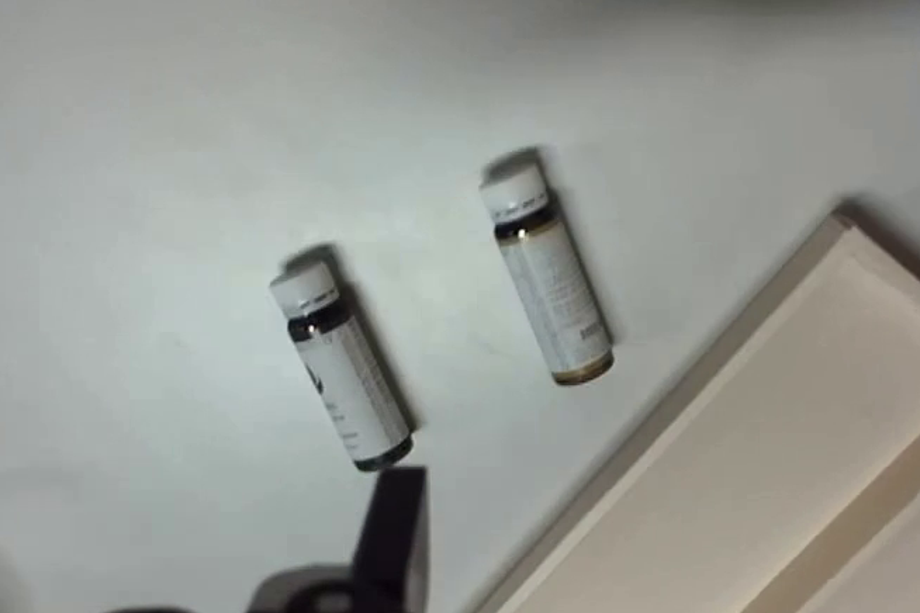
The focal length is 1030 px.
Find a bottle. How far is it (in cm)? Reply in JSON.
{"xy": [327, 336], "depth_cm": 36.3}
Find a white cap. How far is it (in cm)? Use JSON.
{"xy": [303, 287], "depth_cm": 35.9}
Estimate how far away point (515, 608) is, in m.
0.408
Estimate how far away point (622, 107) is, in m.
0.357
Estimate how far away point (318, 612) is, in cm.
11.3
